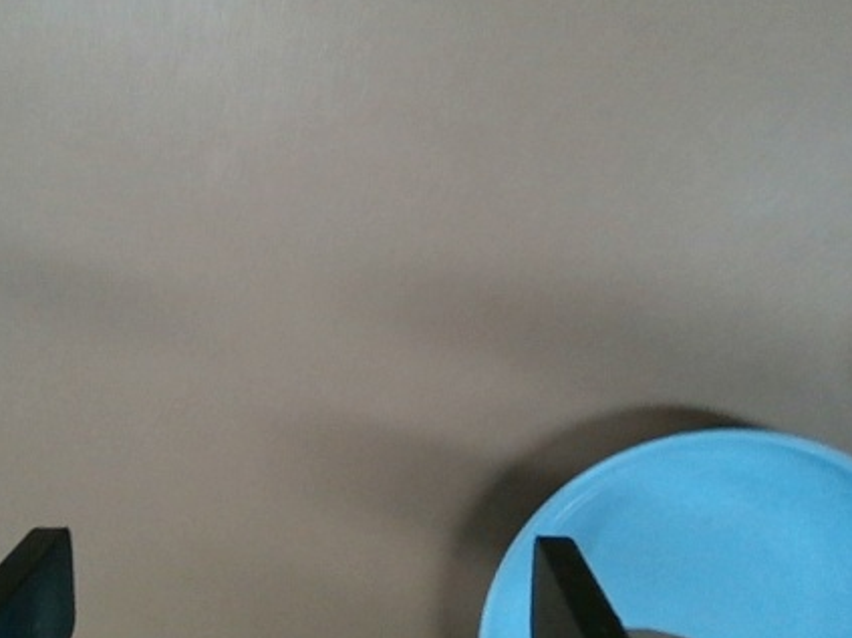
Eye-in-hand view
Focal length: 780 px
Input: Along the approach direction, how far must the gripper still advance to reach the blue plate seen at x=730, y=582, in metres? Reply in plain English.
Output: The fingertips would draw even with the blue plate seen at x=730, y=582 after a forward move of 0.171 metres.
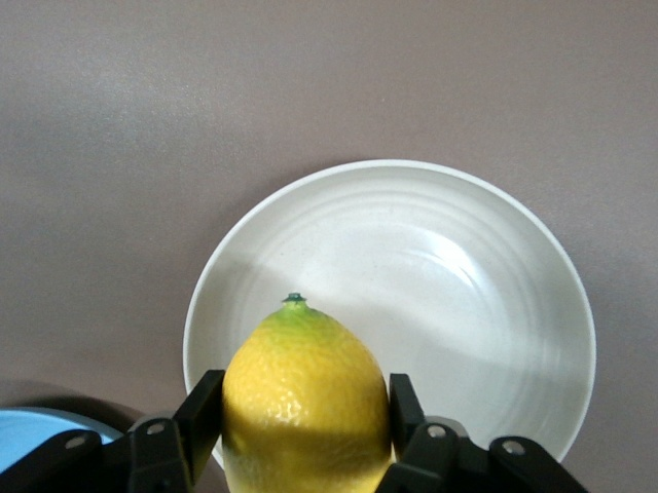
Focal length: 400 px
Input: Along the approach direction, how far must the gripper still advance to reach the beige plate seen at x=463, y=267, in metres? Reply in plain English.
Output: The fingertips would draw even with the beige plate seen at x=463, y=267 after a forward move of 0.043 metres.
